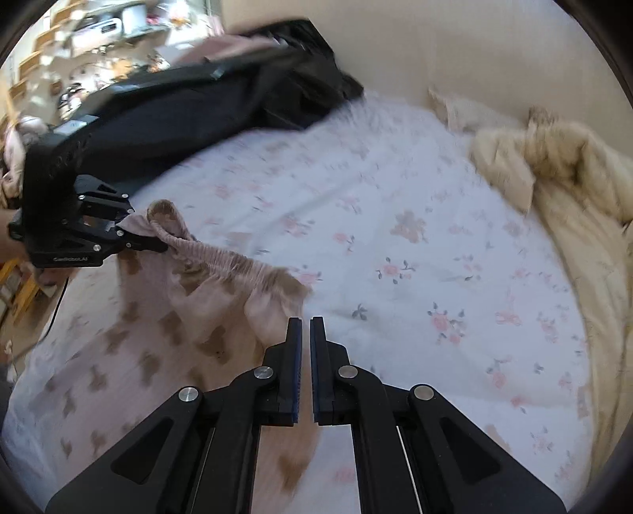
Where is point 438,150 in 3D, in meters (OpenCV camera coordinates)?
(0.366, -0.312, 0.556)

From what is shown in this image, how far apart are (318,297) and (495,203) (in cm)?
43.5

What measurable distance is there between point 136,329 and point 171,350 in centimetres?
7.0

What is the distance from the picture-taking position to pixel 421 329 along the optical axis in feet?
0.790

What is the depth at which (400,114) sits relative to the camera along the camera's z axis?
0.781m

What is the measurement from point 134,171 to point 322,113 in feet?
2.068

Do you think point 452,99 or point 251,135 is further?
point 452,99

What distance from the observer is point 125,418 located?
0.557 ft

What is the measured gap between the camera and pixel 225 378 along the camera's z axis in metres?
0.200

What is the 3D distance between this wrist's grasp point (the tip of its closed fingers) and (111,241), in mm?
178

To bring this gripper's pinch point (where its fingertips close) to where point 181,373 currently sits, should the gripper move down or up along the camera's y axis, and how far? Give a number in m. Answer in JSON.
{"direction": "down", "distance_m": 0.079}

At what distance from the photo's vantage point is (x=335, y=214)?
0.380m

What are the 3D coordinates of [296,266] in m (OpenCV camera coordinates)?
(-0.013, 0.006, 0.312)

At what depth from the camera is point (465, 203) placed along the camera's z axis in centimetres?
38.9

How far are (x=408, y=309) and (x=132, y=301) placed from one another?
14.03 inches

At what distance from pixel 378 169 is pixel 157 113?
0.494 meters

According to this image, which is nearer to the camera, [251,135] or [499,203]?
[499,203]

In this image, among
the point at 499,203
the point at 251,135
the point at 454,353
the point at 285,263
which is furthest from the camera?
the point at 251,135

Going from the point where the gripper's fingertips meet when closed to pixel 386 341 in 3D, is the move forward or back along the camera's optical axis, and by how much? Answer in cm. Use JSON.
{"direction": "forward", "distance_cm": 11.0}

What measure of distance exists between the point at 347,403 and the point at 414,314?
0.214 meters

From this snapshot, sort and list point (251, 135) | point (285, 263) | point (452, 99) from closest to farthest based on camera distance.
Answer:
1. point (285, 263)
2. point (251, 135)
3. point (452, 99)

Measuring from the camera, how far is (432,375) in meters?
0.208

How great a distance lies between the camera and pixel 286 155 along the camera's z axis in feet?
1.736

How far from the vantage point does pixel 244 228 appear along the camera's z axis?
35.8 centimetres

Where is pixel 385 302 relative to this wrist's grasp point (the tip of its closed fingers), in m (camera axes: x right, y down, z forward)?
(0.088, 0.010, 0.138)

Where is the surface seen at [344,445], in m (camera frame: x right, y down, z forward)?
(0.034, 0.169, 0.176)

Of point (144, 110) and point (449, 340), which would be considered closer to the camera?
point (449, 340)
